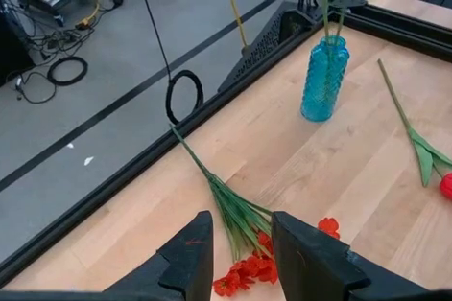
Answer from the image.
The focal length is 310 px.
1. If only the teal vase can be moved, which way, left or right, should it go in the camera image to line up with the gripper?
left
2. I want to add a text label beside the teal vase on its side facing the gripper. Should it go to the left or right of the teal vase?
left
